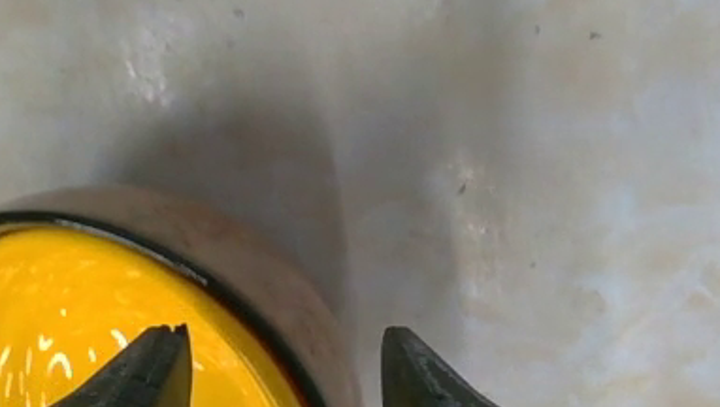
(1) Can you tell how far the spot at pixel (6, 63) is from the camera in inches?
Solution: 9.1 inches
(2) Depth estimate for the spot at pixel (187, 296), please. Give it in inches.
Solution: 6.4 inches
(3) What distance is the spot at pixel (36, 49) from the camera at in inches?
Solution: 8.9 inches
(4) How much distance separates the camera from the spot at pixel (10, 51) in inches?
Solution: 9.0 inches
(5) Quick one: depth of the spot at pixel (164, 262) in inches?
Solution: 6.3 inches
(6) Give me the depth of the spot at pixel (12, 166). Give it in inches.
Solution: 9.6 inches
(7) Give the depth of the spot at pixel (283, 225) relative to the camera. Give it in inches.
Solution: 8.9 inches
